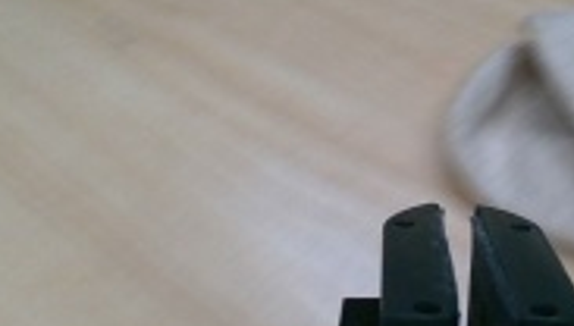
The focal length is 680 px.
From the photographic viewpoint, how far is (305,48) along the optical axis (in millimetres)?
223

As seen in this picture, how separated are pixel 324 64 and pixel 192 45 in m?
0.043

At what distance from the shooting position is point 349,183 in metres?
0.185

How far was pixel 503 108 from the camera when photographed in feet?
0.635

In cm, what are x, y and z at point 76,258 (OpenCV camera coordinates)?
(-5.1, 2.4, 17.9)

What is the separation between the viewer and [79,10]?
0.804ft

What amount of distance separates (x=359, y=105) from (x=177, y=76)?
0.186 feet

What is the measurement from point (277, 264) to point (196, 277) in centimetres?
2.0

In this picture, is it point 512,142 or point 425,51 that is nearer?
point 512,142

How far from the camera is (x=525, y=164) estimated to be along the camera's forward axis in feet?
0.597

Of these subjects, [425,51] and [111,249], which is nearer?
[111,249]

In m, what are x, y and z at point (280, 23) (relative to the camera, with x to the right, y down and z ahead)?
(-0.001, -0.045, 0.232)

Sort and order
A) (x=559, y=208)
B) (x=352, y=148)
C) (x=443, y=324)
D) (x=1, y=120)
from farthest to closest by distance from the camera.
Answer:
(x=1, y=120), (x=352, y=148), (x=559, y=208), (x=443, y=324)

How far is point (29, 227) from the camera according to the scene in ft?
0.613

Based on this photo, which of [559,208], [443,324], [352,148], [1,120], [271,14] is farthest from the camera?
[271,14]

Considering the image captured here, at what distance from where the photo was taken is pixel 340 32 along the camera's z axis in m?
0.227

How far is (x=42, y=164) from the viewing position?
7.92 inches

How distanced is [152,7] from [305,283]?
0.121m

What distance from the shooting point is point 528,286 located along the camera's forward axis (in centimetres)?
7.4

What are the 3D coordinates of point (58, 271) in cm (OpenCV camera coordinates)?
(-5.5, 2.7, 17.7)

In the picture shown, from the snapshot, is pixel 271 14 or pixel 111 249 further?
pixel 271 14

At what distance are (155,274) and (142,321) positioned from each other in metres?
0.013

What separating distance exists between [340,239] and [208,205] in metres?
0.037
